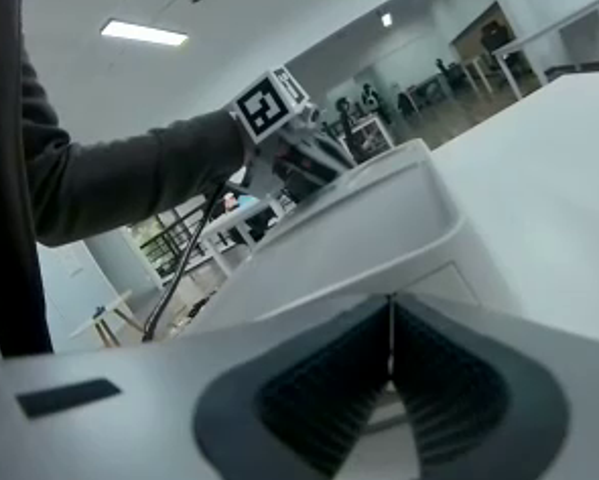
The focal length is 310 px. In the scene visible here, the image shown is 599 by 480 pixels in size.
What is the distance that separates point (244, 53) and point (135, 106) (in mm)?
2285

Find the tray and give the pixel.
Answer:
(372, 206)

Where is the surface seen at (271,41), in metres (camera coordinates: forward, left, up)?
(3.933, 0.563, 2.780)

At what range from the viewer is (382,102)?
4848 mm

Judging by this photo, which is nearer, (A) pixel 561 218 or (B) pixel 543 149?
(A) pixel 561 218

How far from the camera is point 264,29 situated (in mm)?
3870

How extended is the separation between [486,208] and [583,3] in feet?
11.154

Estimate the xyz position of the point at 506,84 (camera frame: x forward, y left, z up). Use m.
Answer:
(3.737, -3.294, 2.405)

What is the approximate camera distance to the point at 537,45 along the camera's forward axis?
271.5 cm

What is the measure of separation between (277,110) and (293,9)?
14.673 feet

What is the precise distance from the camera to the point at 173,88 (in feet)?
15.361

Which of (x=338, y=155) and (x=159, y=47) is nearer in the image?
(x=338, y=155)

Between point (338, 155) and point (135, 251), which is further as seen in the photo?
point (135, 251)

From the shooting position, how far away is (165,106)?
4871 millimetres

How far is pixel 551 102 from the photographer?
0.350 meters

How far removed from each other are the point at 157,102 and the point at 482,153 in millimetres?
5638

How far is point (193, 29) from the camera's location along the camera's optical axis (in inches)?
162.22

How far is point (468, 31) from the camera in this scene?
3.780m
